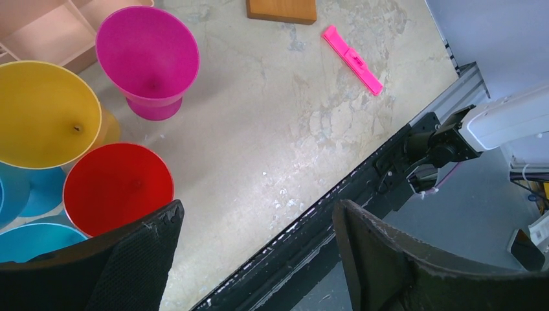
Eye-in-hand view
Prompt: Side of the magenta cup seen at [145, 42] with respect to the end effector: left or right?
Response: left

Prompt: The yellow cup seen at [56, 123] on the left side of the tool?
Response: yes

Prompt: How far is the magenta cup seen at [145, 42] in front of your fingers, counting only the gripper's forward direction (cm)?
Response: about 19.8 cm

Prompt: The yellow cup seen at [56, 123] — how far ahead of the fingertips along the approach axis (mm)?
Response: about 141 mm

